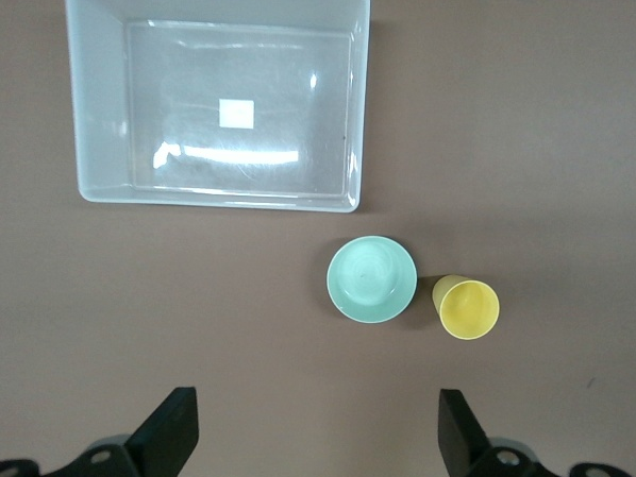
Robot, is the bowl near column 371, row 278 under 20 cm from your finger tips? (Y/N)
N.
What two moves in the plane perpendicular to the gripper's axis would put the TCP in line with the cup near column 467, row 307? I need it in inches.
The gripper should go 7.1 in right and 1.6 in down.
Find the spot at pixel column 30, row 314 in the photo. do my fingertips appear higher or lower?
In the photo, the fingertips appear lower than the spot at pixel column 30, row 314.
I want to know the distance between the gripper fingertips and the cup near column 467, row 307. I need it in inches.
It measures 17.5 in.
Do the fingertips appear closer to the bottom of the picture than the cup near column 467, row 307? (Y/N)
Y.
